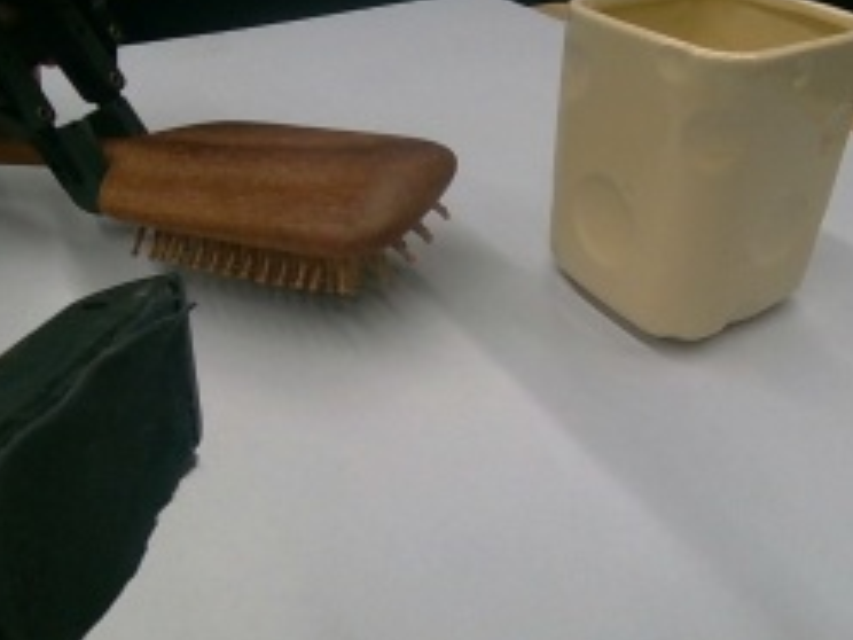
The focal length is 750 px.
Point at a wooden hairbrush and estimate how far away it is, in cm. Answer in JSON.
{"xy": [266, 204], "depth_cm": 25.4}
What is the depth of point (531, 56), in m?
0.538
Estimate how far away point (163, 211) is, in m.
0.271
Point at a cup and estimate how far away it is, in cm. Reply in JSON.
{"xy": [713, 70], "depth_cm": 21.0}
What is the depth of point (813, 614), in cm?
18.4
